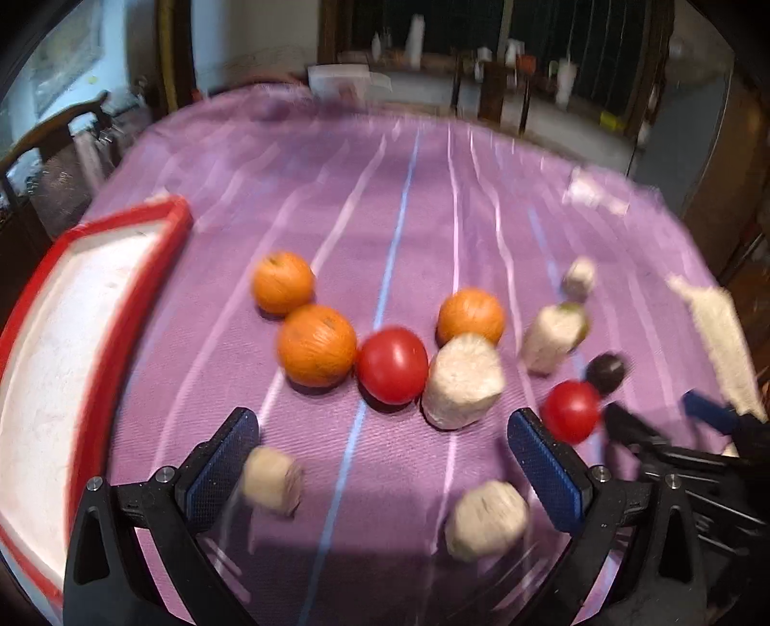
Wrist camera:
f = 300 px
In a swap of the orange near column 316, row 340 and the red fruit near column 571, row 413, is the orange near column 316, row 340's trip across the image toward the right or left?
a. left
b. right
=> b
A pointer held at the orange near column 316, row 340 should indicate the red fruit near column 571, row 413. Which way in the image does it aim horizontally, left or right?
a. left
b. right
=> b
